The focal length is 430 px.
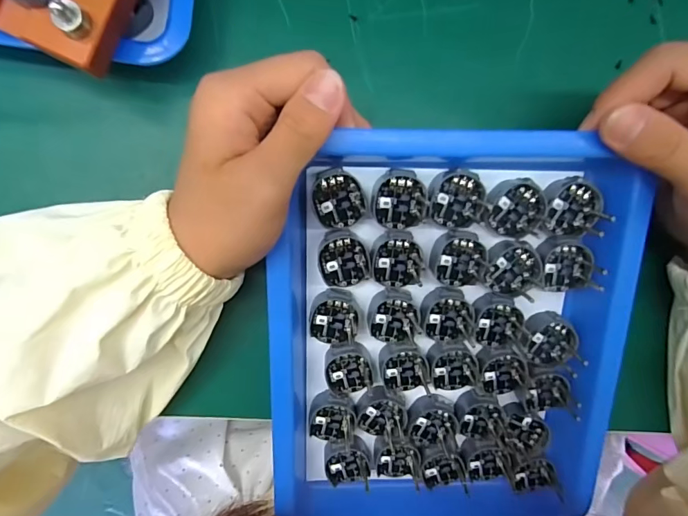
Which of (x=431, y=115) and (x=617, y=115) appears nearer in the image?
(x=617, y=115)

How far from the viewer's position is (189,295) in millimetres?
181

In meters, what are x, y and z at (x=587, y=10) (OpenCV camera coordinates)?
(0.133, -0.136, 0.233)

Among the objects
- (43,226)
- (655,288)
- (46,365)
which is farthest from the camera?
(655,288)

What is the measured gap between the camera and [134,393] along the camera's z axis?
21.3 cm

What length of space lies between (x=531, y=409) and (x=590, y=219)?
0.109 meters

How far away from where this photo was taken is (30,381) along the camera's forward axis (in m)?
0.167

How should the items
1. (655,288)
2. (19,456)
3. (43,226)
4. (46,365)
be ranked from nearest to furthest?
1. (46,365)
2. (43,226)
3. (19,456)
4. (655,288)

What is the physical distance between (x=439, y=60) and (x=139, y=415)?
0.248 metres

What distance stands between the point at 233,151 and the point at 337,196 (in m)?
0.057

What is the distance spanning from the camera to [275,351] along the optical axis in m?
0.205

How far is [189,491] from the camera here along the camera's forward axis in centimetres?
36.7

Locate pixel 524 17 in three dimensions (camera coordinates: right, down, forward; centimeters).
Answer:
(9.9, -13.2, 23.3)

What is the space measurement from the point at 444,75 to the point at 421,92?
1.5 cm

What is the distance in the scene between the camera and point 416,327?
8.71 inches

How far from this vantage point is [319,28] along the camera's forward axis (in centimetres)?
22.9

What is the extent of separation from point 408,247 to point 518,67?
0.122 m

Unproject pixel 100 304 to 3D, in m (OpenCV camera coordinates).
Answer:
(-0.099, 0.019, 0.174)

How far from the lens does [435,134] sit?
0.184 meters

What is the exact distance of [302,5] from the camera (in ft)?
0.744

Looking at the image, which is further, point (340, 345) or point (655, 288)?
point (655, 288)

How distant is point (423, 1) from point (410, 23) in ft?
0.042

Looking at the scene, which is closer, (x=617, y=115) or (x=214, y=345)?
(x=617, y=115)
